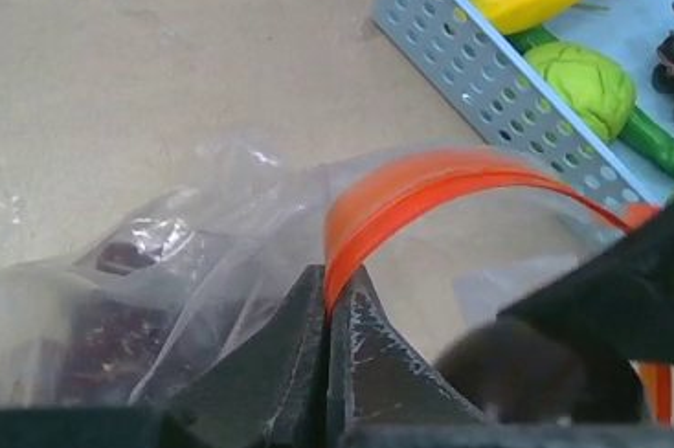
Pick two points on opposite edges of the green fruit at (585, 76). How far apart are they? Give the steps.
Physical size: about 5.7 cm
Edges: (551, 40), (627, 120)
Size in pixels = sqrt((627 - 551)^2 + (120 - 40)^2) = 110 px
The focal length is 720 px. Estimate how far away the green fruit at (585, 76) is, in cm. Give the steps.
Depth = focal length * physical size / size in pixels = 720 * 5.7 / 110 = 37.3 cm
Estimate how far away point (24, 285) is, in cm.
32.1
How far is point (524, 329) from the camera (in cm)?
18.6
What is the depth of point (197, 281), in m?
0.340
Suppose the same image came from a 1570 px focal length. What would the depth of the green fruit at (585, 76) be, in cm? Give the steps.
Depth = focal length * physical size / size in pixels = 1570 * 5.7 / 110 = 81.4 cm
